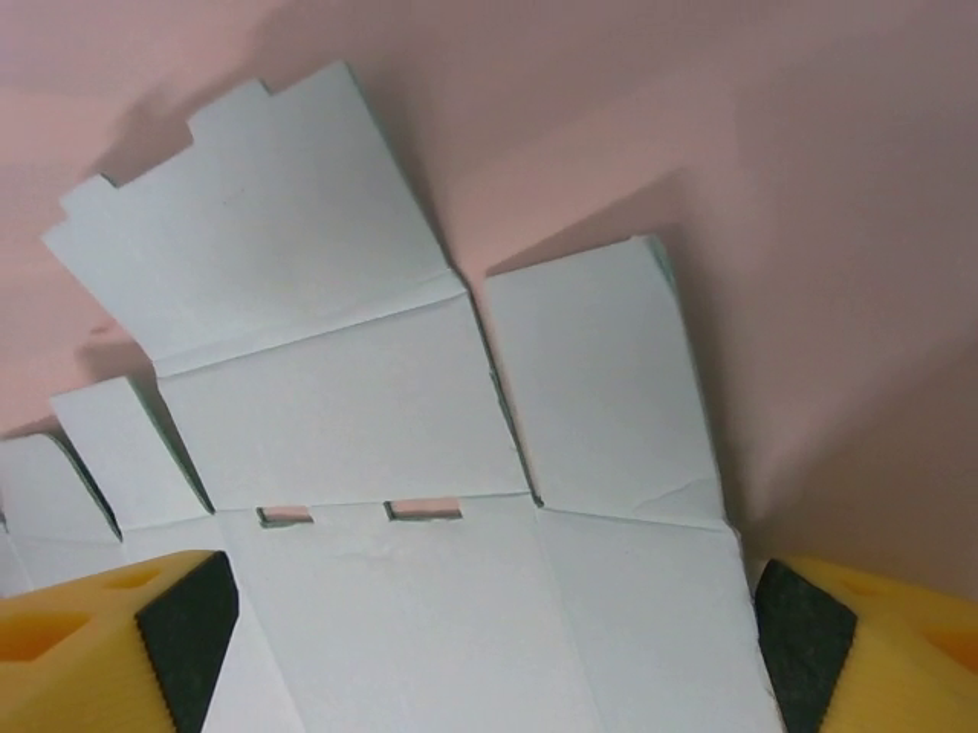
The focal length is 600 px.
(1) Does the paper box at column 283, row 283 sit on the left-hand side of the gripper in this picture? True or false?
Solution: true
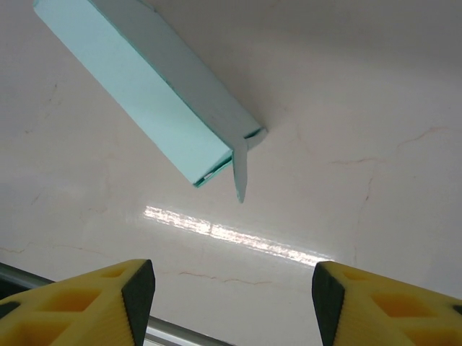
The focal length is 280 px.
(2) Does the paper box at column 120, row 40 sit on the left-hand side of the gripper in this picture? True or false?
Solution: true
